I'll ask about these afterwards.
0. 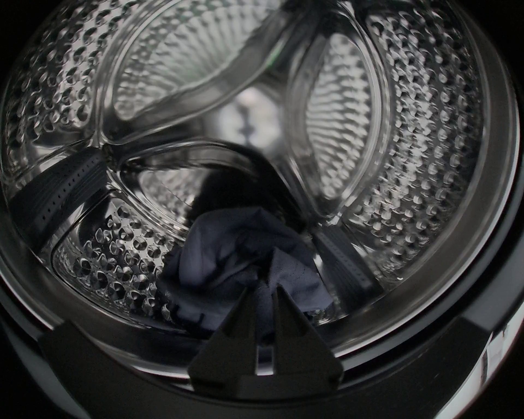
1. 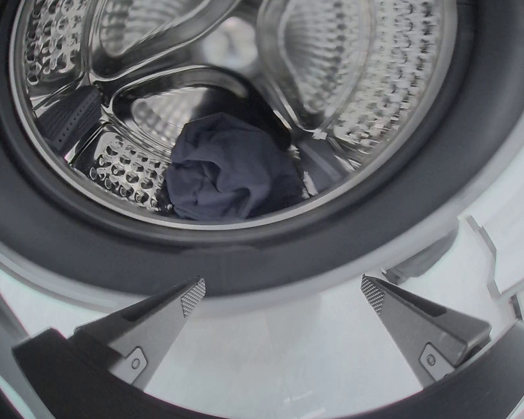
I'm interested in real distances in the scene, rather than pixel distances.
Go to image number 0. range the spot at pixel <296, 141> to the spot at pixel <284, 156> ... 0.029 meters
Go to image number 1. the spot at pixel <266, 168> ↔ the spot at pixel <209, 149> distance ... 0.076 meters
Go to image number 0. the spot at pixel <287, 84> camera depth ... 0.135 meters
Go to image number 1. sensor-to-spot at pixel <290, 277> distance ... 0.145 meters
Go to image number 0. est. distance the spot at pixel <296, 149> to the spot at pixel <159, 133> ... 0.205 meters
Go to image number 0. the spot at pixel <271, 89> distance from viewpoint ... 0.139 meters
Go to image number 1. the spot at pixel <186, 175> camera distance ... 0.200 meters
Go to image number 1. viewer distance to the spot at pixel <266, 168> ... 0.210 meters
